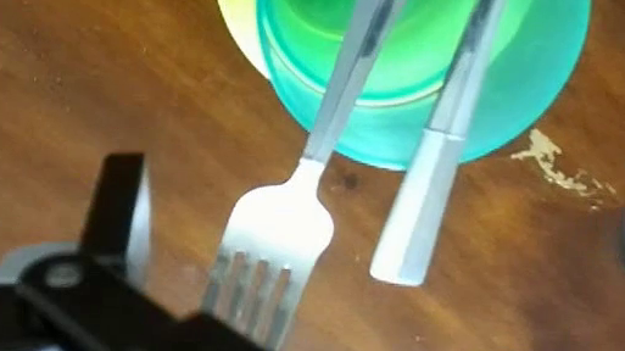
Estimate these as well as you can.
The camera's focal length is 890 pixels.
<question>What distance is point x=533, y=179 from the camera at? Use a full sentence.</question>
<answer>The depth of point x=533, y=179 is 40.4 cm.</answer>
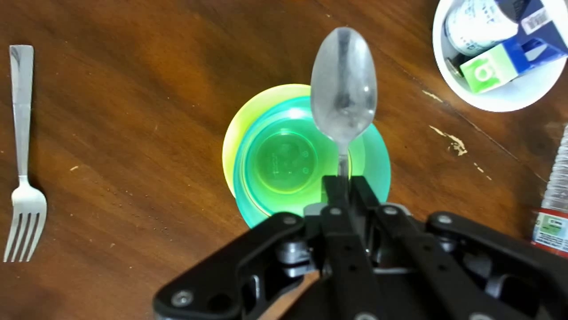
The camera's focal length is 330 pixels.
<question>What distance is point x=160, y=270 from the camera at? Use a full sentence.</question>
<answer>The depth of point x=160, y=270 is 30.9 cm.</answer>
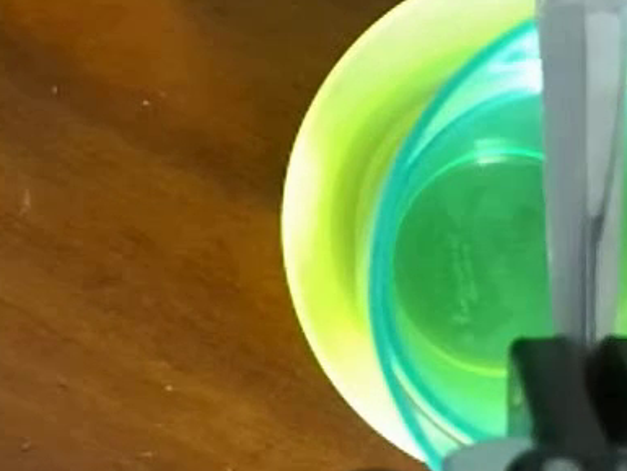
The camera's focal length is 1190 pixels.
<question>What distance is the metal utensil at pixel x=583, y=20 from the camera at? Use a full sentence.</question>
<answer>The depth of the metal utensil at pixel x=583, y=20 is 16.3 cm.</answer>
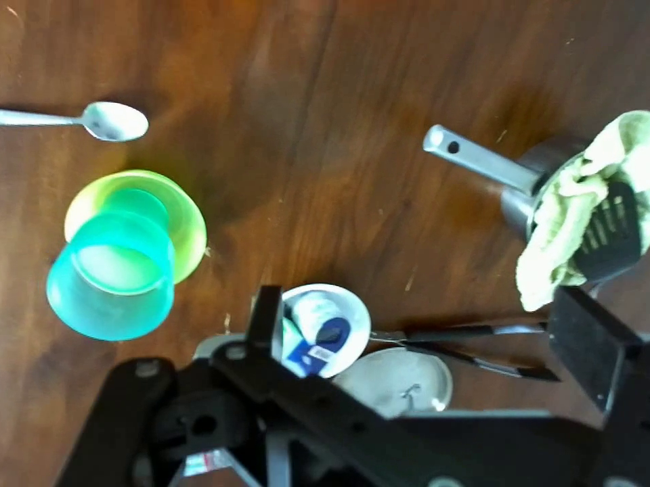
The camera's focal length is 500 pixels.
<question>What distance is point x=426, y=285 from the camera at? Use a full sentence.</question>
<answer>The depth of point x=426, y=285 is 61.5 cm.</answer>
